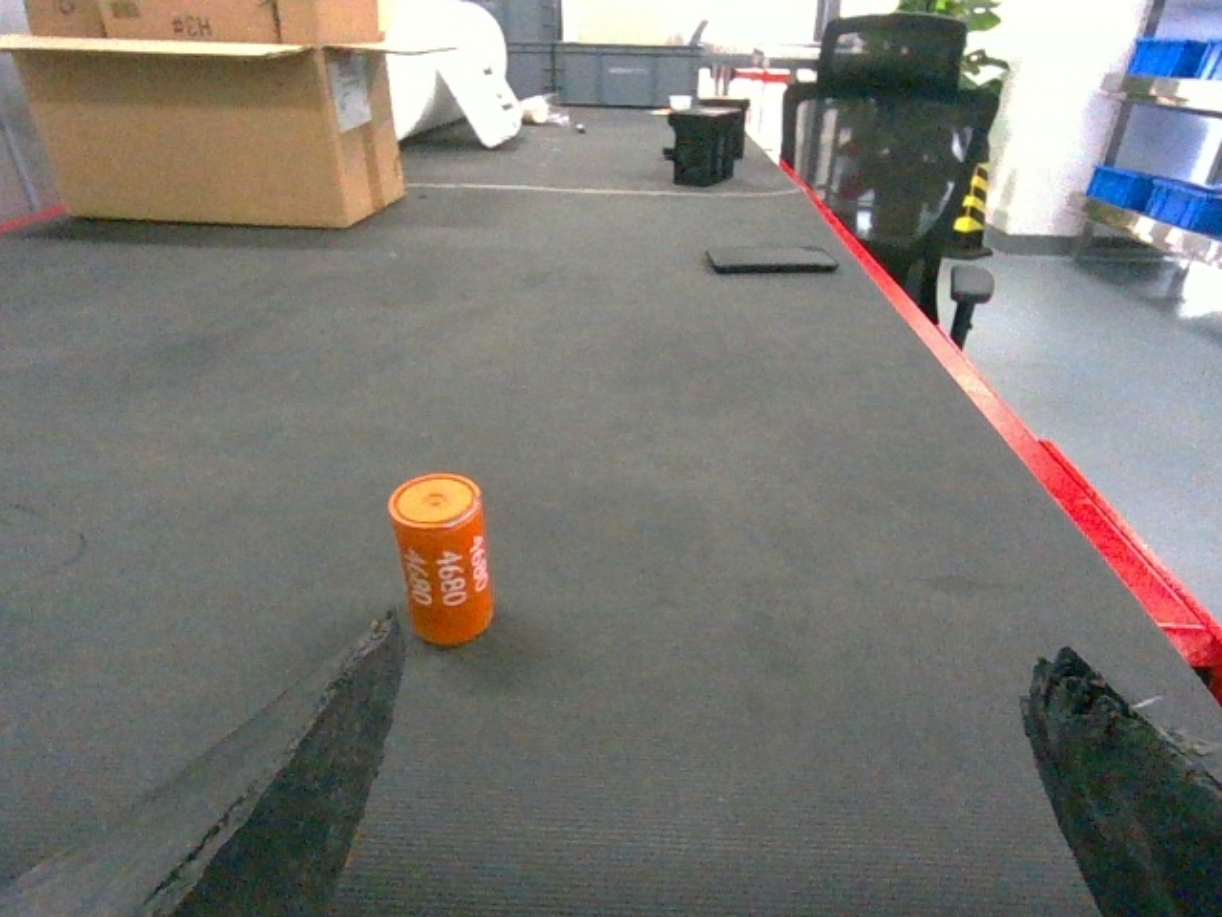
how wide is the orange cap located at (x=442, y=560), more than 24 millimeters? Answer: yes
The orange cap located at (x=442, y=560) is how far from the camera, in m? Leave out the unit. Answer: 0.371
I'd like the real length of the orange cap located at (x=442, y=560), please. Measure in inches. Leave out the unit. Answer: 3.5
